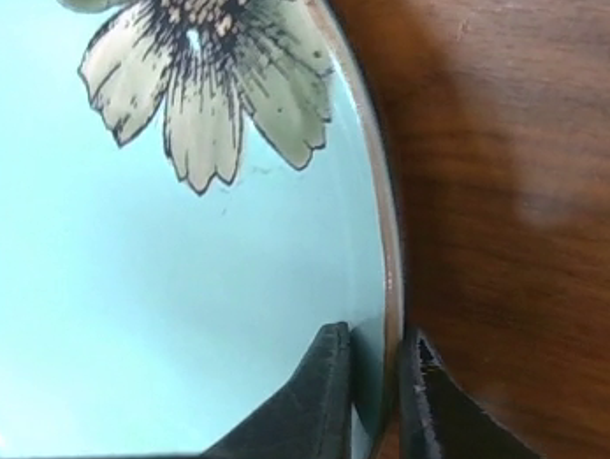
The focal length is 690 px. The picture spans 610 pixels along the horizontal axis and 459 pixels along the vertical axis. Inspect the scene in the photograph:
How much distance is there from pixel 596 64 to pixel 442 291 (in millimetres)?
65

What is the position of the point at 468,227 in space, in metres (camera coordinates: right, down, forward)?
(0.040, 0.000, 0.167)

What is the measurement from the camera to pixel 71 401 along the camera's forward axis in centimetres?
22.3

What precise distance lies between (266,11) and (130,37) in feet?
0.153

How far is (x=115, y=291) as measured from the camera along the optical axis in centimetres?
20.9

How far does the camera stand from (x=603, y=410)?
0.155 m

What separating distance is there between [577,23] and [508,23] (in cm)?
1.5

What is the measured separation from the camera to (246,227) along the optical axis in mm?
181

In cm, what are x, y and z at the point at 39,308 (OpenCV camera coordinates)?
(-8.3, 2.5, 22.6)

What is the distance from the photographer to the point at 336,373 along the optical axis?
114 millimetres

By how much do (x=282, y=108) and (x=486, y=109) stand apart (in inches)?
1.89

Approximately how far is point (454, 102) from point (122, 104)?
0.092m

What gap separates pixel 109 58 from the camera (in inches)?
7.75

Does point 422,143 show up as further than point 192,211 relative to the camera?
No

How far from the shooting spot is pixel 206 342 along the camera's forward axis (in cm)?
19.3

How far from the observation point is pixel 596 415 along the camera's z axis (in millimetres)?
156

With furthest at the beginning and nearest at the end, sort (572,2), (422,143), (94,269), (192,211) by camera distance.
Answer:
(94,269) > (192,211) > (422,143) > (572,2)

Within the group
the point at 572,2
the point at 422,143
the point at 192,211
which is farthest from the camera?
the point at 192,211

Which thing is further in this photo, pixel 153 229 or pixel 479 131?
pixel 153 229

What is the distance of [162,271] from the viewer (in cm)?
19.9

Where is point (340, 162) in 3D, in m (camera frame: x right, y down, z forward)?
(0.008, -0.015, 0.160)

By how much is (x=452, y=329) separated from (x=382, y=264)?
0.104 feet

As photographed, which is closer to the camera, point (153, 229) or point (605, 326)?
point (605, 326)
